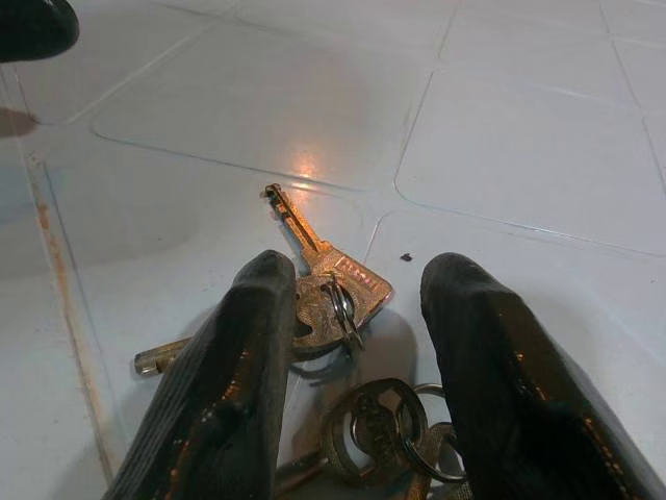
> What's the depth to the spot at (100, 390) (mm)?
94
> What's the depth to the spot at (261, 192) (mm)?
136
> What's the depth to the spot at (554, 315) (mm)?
118
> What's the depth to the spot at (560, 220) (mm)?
144
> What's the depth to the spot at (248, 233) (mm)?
124
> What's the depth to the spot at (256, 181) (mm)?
139
